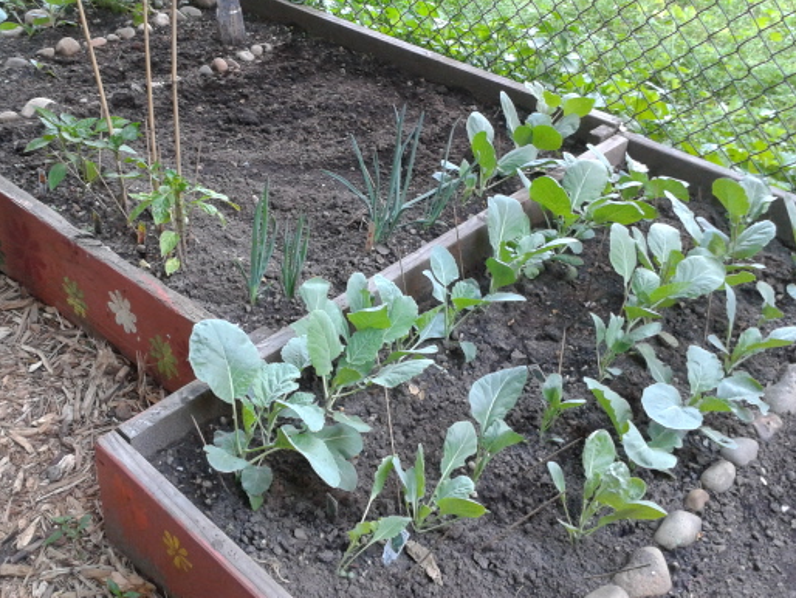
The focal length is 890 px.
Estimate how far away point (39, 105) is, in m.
2.791
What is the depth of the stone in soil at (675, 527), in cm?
166.6
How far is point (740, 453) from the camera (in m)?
1.831
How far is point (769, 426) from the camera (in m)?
1.901
